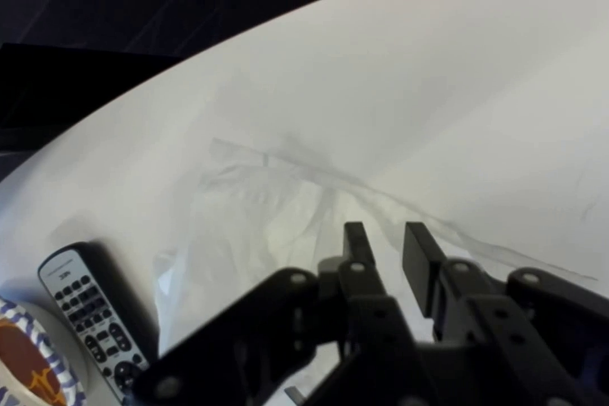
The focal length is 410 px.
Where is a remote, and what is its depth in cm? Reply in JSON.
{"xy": [84, 283], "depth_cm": 26.8}
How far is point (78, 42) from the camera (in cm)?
109.9
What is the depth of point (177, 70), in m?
0.24
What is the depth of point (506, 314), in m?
0.10
